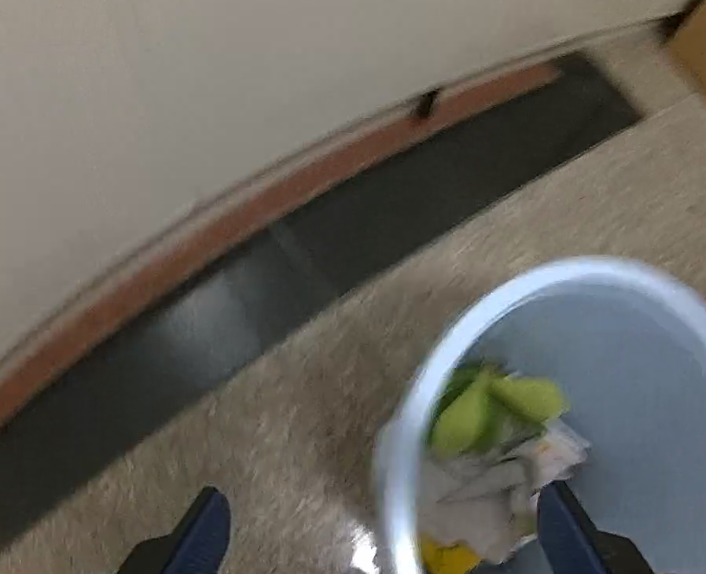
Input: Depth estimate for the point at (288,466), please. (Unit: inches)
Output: 17.2 in
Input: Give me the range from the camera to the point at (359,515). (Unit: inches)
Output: 16.8 in
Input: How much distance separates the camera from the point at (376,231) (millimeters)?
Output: 526 mm
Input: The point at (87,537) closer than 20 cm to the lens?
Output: No
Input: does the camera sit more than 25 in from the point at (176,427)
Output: No
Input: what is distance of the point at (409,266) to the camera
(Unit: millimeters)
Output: 515 mm
